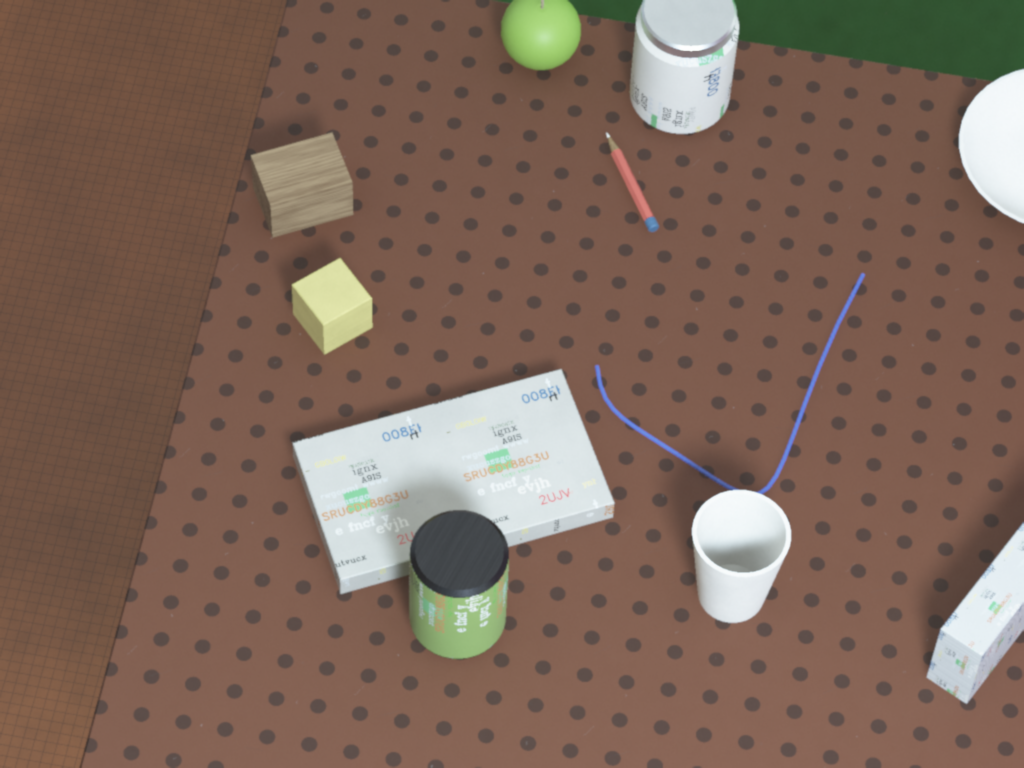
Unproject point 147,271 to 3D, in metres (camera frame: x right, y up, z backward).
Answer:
(-0.414, 0.128, -3.928)

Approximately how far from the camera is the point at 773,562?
8.650 ft

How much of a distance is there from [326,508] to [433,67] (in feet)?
1.473

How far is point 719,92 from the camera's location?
2.863 m

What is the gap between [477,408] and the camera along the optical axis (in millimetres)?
2729

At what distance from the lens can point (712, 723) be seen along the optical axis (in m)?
2.620

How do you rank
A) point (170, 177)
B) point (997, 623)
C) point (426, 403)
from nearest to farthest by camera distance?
1. point (997, 623)
2. point (426, 403)
3. point (170, 177)

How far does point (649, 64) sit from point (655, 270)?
6.66 inches

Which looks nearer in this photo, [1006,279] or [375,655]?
[375,655]

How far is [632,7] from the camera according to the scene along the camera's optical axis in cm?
346.4

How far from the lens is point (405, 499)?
8.809 ft

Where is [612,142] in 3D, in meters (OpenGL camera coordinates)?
(0.084, 0.202, -2.885)

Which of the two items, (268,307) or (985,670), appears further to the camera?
(268,307)

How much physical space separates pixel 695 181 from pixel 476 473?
1.140 feet

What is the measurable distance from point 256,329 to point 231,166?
1238mm

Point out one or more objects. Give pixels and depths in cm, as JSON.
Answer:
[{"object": "jar", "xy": [683, 62], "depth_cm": 281.1}, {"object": "cube", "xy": [332, 306], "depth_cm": 274.9}]

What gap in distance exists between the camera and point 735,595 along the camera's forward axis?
261.2cm

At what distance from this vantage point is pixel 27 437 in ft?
12.507
